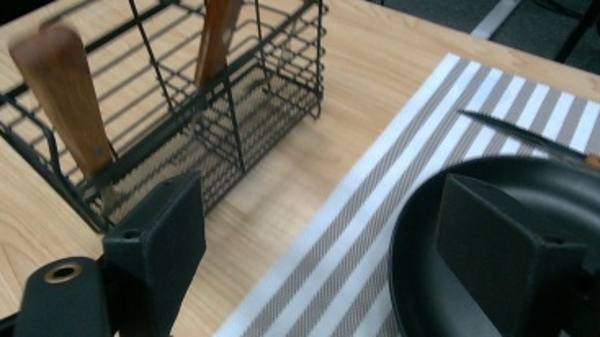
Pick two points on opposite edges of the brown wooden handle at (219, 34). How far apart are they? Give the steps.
Actual size ~ 1.2 cm
Endpoints: (203, 32), (231, 37)
Size in the image = sqrt((231 - 203)**2 + (37 - 32)**2) = 28 px
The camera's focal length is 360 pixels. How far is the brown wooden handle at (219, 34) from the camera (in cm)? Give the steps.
Depth = focal length * actual size / size in the image = 360 * 1.2 / 28 = 15.4 cm
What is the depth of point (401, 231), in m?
0.24
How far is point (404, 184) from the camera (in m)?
0.29
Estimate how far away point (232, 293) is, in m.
0.25
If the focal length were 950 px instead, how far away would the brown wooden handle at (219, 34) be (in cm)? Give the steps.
Depth = focal length * actual size / size in the image = 950 * 1.2 / 28 = 40.7 cm
